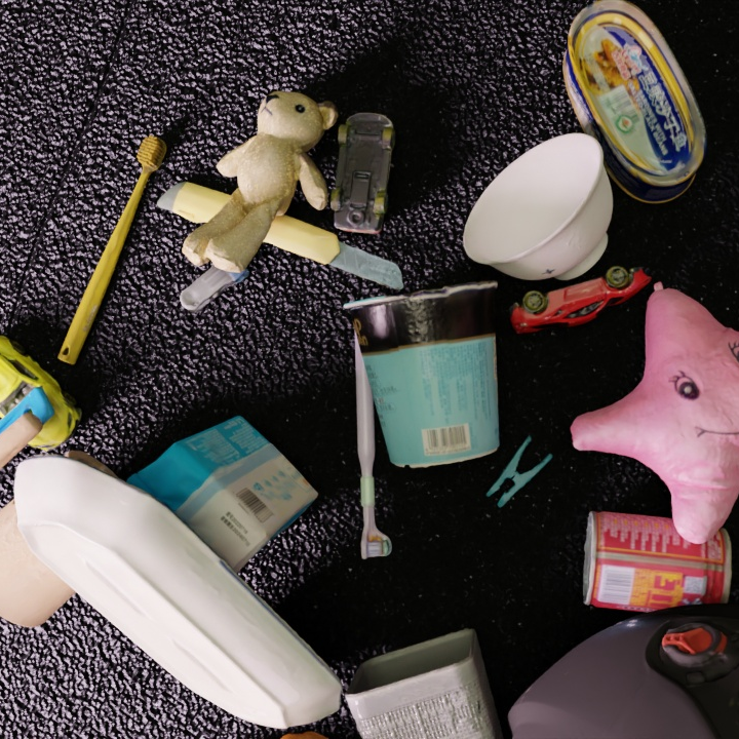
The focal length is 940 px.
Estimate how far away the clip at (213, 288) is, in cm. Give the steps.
Opposite edges: (187, 310), (246, 269)
Physical span ≈ 5.5 cm
Span in pixels = √((246 - 187)² + (310 - 269)²) = 72 px
Depth = focal length × physical span / span in pixels = 940 × 5.5 / 72 = 71.8 cm
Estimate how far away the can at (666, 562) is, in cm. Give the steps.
Opposite edges: (584, 557), (731, 572)
Physical span ≈ 10.3 cm
Span in pixels = √((731 - 584)² + (572 - 557)²) = 148 px
Depth = focal length × physical span / span in pixels = 940 × 10.3 / 148 = 65.4 cm
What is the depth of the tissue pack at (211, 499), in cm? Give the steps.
Opposite edges: (178, 440), (274, 537)
Physical span ≈ 9.4 cm
Span in pixels = √((274 - 178)² + (537 - 440)²) = 136 px
Depth = focal length × physical span / span in pixels = 940 × 9.4 / 136 = 65.0 cm
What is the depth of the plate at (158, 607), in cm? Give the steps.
Opposite edges: (23, 460), (323, 719)
Physical span ≈ 25.7 cm
Span in pixels = √((323 - 23)² + (719 - 460)²) = 396 px
Depth = focal length × physical span / span in pixels = 940 × 25.7 / 396 = 61.0 cm
